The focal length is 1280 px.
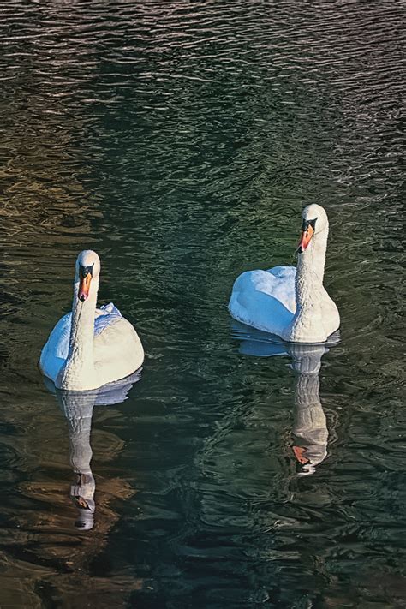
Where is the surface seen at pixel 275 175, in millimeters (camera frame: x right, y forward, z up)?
(1137, 20047, 2032)

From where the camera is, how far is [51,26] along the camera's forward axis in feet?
100

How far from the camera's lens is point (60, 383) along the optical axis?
12.8m

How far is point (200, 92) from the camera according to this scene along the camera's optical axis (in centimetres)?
2473

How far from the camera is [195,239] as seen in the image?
56.4ft

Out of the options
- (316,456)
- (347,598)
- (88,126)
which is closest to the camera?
(347,598)

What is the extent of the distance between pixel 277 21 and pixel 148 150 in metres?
11.7

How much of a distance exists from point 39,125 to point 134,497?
13.0 metres

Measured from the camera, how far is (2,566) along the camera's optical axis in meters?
9.55

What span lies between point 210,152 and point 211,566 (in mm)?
12425

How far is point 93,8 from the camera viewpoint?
109 ft

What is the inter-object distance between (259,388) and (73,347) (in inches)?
76.5

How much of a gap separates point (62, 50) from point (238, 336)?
15377 mm

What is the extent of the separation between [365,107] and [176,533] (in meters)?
15.2

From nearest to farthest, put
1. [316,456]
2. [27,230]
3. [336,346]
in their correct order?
[316,456]
[336,346]
[27,230]

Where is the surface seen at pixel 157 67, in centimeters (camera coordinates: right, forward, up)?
(-96, 2673, 497)

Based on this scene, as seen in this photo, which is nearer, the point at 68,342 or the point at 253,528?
the point at 253,528

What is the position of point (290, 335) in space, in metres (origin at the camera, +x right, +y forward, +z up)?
(0.99, 14.36, -0.35)

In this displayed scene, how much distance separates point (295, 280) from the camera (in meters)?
14.6

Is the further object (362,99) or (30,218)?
(362,99)

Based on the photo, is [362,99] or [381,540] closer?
[381,540]

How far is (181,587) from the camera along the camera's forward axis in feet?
30.5

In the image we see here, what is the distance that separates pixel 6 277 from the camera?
51.4ft
